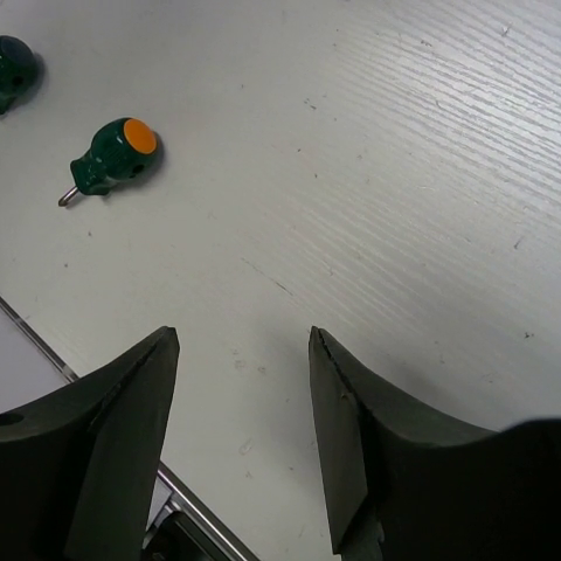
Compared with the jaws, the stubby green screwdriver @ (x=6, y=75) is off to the left.
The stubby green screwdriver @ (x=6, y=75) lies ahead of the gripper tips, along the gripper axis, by 221 mm.
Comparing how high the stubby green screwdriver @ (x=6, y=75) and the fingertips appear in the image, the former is higher.
